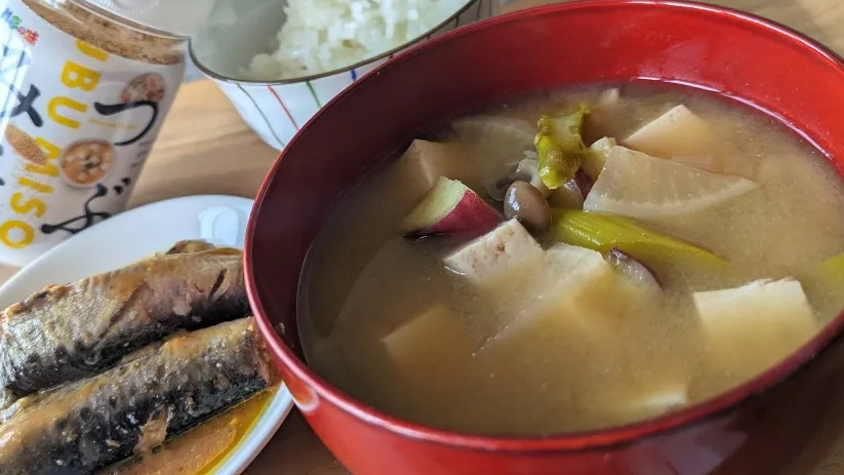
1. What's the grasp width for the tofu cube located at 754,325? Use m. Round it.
0.02 m.
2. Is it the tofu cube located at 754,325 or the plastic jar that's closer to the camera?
The tofu cube.
